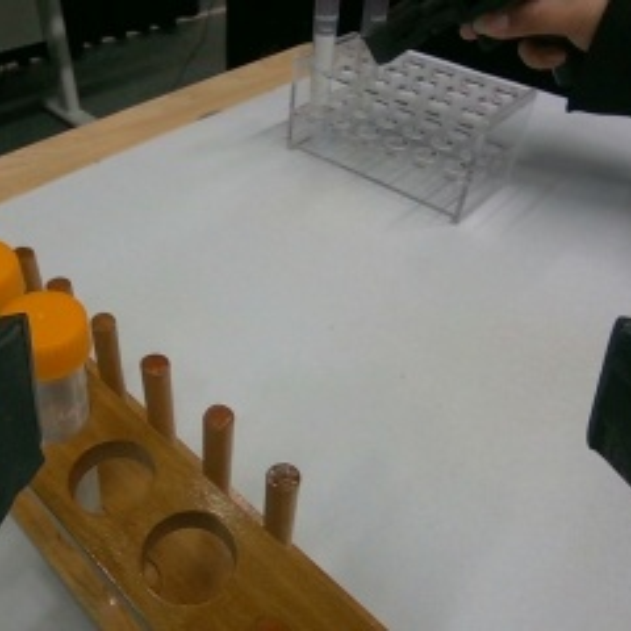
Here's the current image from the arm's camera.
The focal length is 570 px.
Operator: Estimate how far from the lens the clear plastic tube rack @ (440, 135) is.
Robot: The clear plastic tube rack @ (440, 135) sits 37 centimetres from the camera.
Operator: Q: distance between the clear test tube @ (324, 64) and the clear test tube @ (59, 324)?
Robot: Measured in 3D, the distance from the clear test tube @ (324, 64) to the clear test tube @ (59, 324) is 35 centimetres.
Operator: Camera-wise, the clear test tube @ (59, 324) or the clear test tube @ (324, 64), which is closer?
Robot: When the clear test tube @ (59, 324) and the clear test tube @ (324, 64) are compared by distance to the camera, the closer is the clear test tube @ (59, 324).
